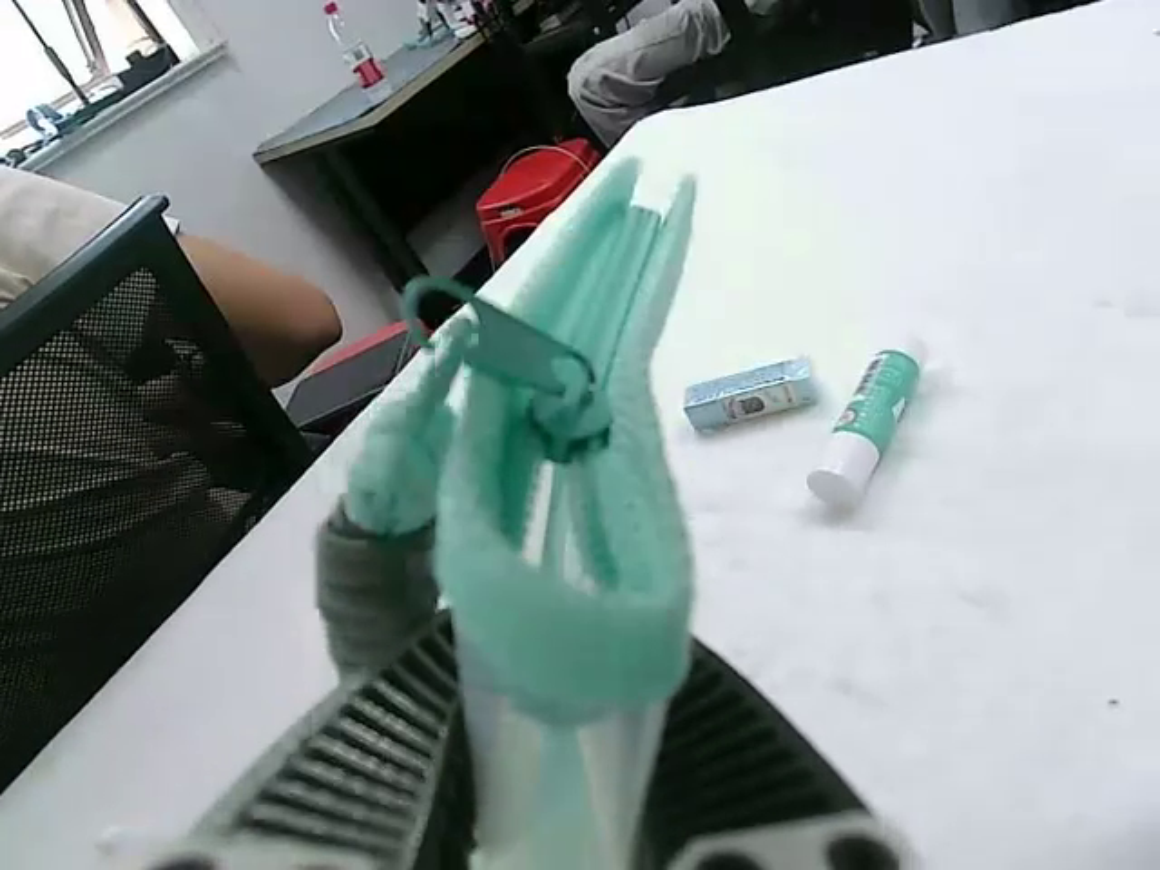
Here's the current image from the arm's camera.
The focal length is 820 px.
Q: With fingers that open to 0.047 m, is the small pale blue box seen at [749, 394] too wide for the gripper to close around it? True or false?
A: false
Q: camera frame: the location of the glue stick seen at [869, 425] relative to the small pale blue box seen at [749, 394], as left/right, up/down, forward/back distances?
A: 0.034 m to the right; 0.014 m down; 0.046 m back
